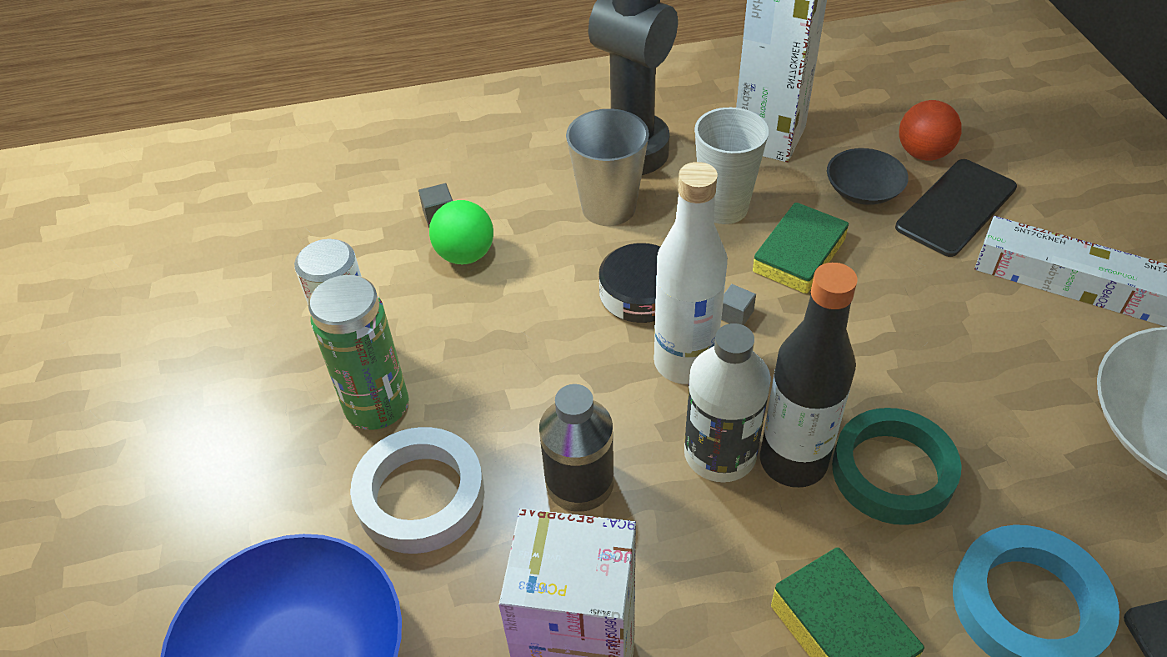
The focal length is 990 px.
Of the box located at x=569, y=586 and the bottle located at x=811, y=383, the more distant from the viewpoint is the bottle.
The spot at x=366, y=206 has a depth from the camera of 110.9cm.
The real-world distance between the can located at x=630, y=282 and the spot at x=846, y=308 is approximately 30.2cm.
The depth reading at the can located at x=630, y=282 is 97.0cm.
